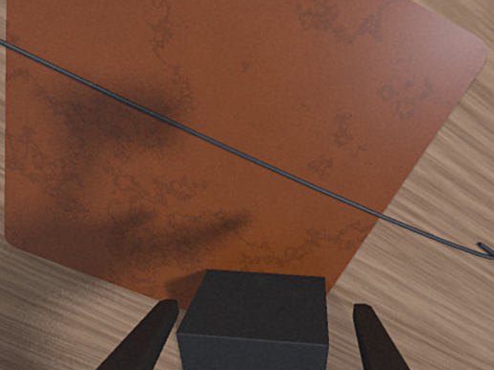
Lining my fingers up with the spot at (13, 137) takes a sideways move of 185mm to the left.
In the pointing direction, the distance still to close between the jaws and the spot at (332, 47) is 107mm.
The arm brings its fingertips to the box at (255, 350) by translating the gripper 14mm to the left, 84mm down and 49mm forward.
Seen from the wrist camera, the spot at (332, 47) sits off the gripper axis vertically, at 89mm up.
In the gripper's frame, the spot at (13, 137) sits relative to its pointing line, up or down, at 35mm up.
